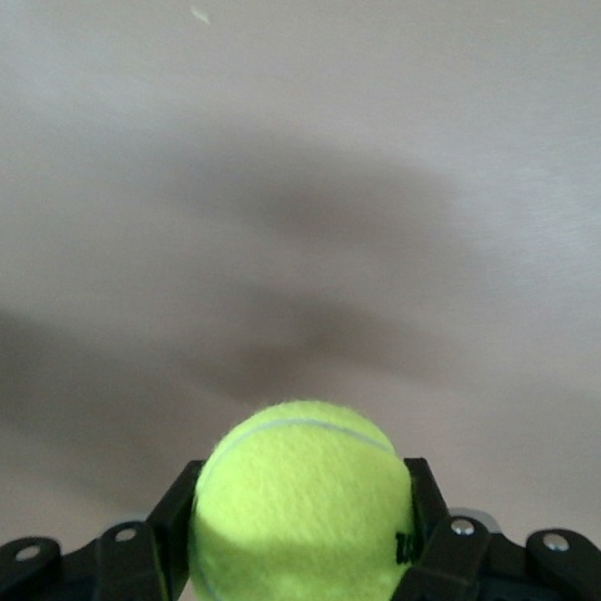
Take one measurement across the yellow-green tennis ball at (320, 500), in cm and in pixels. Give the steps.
Real span ≈ 5.5 cm
Edges: (194, 500), (411, 500)
Span in the image = 411 - 194 = 217 px
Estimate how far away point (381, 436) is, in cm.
14.1
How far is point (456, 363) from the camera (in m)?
0.271
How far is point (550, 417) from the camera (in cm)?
26.7
